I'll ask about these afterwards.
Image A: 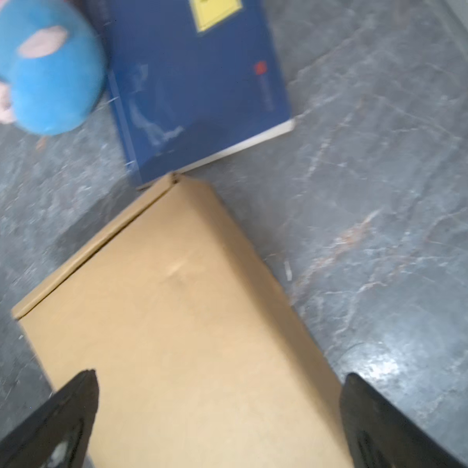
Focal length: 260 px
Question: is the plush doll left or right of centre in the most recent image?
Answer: left

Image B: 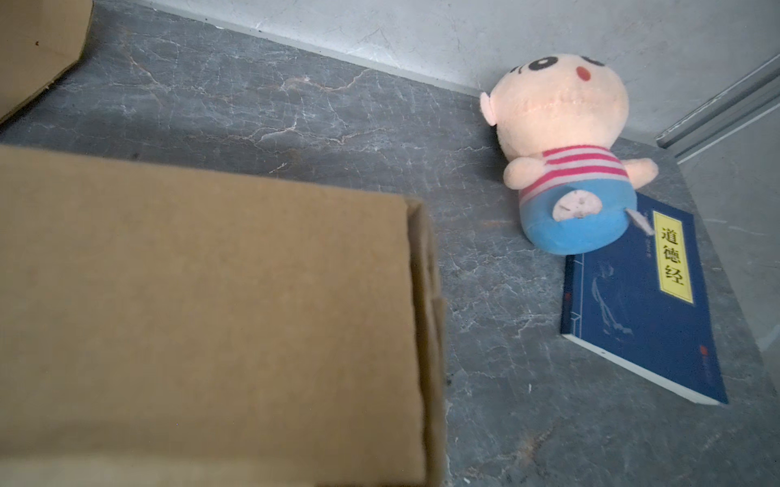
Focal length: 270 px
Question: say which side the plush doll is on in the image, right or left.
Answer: right

